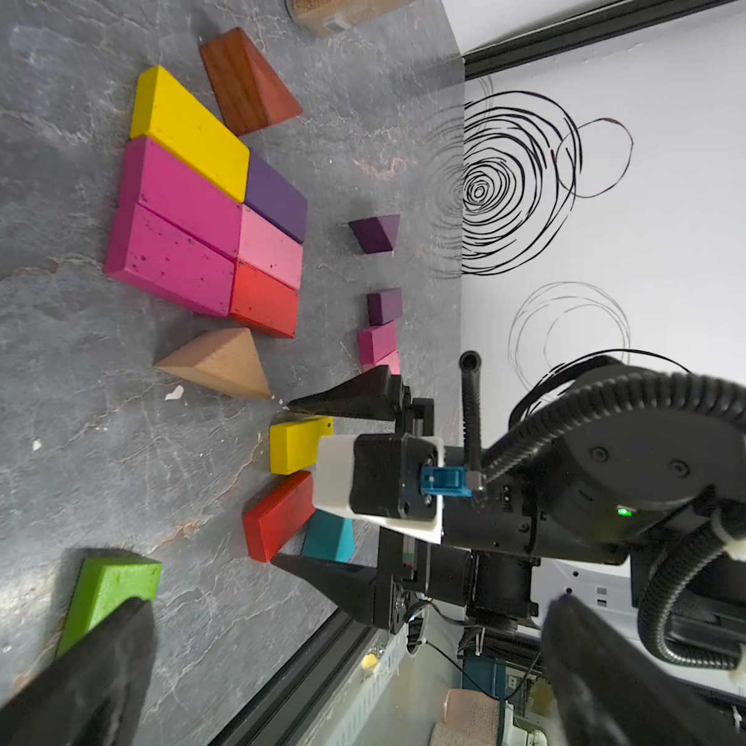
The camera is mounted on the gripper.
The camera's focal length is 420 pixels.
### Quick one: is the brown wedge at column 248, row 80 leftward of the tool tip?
yes

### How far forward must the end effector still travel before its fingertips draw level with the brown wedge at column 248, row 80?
0.199 meters

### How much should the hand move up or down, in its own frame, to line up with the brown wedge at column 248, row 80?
up 0.119 meters

